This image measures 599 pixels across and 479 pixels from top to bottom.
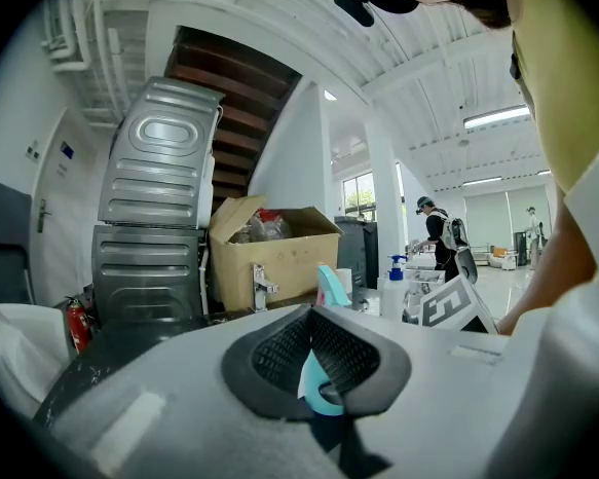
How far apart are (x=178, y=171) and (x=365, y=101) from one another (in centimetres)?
190.8

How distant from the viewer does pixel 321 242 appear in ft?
2.340

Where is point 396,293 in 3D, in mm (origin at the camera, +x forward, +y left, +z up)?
(276, -195, -113)

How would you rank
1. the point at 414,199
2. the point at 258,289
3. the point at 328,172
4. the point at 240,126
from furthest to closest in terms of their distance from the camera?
the point at 414,199
the point at 240,126
the point at 328,172
the point at 258,289

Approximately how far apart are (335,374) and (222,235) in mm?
615

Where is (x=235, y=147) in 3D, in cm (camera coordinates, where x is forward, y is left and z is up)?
(163.2, 78.2, 110.1)

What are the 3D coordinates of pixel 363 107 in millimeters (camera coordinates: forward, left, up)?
(1358, -723, 1527)

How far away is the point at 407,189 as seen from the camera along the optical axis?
549.8 cm

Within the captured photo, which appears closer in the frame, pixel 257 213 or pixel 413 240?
pixel 257 213

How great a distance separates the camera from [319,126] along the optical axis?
1119mm

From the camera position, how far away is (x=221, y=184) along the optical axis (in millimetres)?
1971

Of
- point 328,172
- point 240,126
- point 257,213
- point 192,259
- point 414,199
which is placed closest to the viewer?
point 192,259

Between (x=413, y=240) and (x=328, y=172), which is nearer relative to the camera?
(x=328, y=172)

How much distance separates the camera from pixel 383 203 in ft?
4.954

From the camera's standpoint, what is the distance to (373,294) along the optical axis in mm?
652

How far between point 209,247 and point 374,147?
1942 mm

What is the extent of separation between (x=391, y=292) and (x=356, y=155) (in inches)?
247.76

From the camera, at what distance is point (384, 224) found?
151.8 centimetres

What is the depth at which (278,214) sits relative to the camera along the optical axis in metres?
0.889

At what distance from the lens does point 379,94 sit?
1.217 m

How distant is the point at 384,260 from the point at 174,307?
5.793ft

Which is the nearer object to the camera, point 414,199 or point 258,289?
point 258,289

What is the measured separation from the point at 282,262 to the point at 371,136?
6.272 feet
